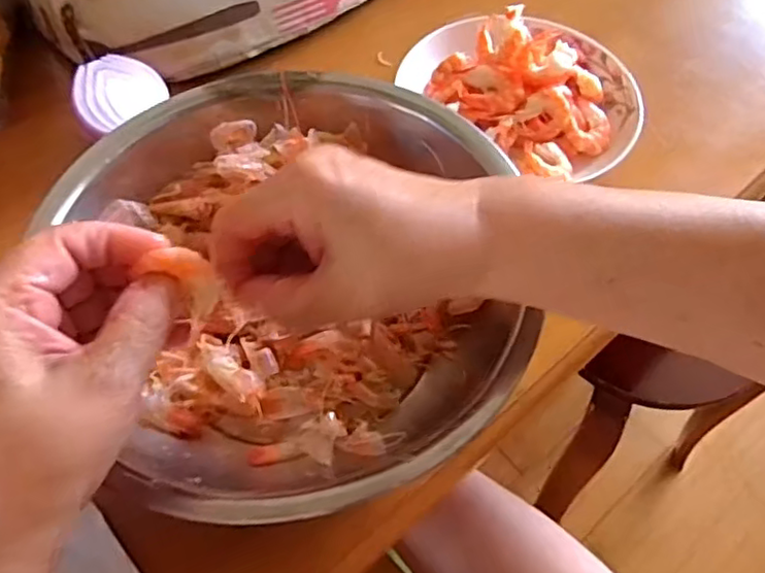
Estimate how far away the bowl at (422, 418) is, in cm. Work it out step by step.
Edges: (62, 175), (513, 175)
Actual size: about 25.6 cm
Apparent size = 513 - 62 = 451 px
Focal length: about 660 px
Distance from the camera = focal length * actual size / apparent size = 660 * 25.6 / 451 = 37.5 cm
